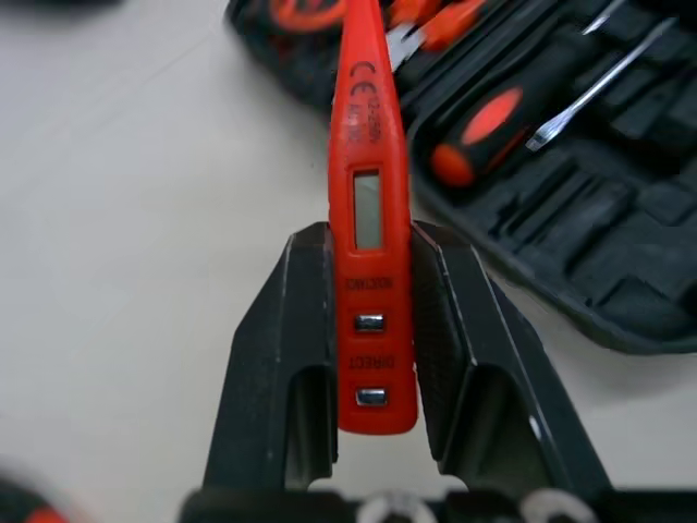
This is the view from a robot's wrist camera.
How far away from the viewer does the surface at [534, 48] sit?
Roughly 20.8 cm from the viewpoint.
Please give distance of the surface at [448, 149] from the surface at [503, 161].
Somewhere around 2.7 cm.
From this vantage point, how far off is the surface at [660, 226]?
The depth is 17.4 cm.
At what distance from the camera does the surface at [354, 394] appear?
Estimated at 8.4 cm.
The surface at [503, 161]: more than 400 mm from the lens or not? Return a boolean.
false
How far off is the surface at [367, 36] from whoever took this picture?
9.5 cm or so.
